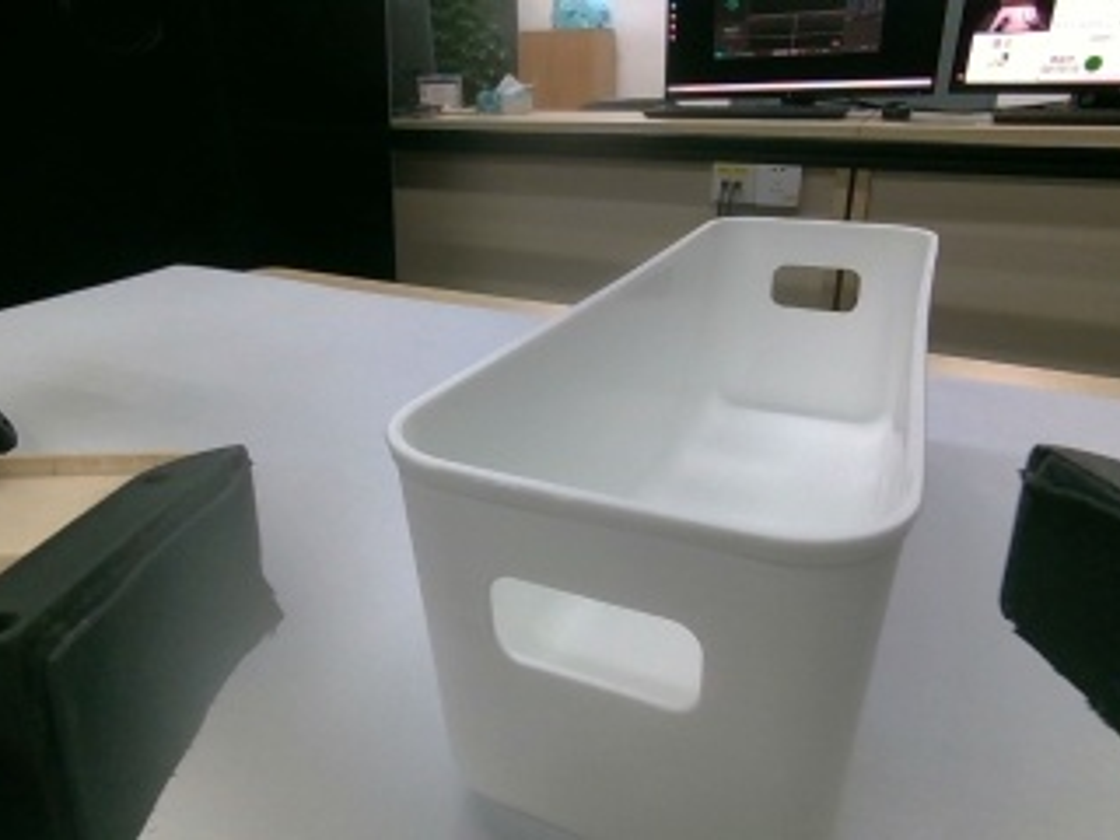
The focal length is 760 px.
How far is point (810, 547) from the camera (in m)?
0.113
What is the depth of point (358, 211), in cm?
150.7
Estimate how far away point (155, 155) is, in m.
1.580
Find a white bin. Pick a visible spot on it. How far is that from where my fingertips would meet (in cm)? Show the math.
Where the fingertips would meet: pixel (622, 462), depth ~ 11.2 cm
White bin: pixel (663, 463), depth ~ 32.6 cm
Forward = object depth - fingertip depth = 32.6 - 11.2 = 21.4 cm
Right of the fingertips ~ 3.4 cm
Down from the fingertips ~ 1.3 cm
Distance = sqrt(forward**2 + right**2 + down**2) = sqrt(21.4**2 + 3.4**2 + 1.3**2) = 21.7 cm
